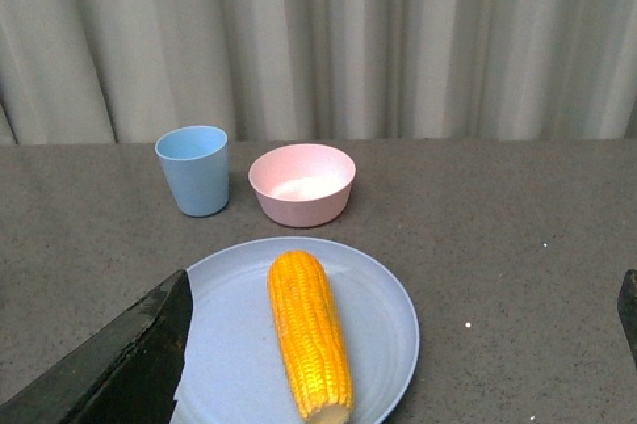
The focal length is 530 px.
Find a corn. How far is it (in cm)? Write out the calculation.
Location: (307, 327)
Opposite edges: (279, 348), (342, 333)
Apparent span = √((342 - 279)² + (348 - 333)²) = 65 px
Real span ≈ 4.7 cm
Distance = focal length × real span / apparent span = 530 × 4.7 / 65 = 38.3 cm
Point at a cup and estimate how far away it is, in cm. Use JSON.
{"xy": [188, 173], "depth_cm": 54.9}
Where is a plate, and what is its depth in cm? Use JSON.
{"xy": [235, 423], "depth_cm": 36.5}
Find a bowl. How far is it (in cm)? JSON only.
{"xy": [302, 180], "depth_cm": 63.9}
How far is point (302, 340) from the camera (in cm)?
37.4
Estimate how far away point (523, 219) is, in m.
0.571
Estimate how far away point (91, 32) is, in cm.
67.9
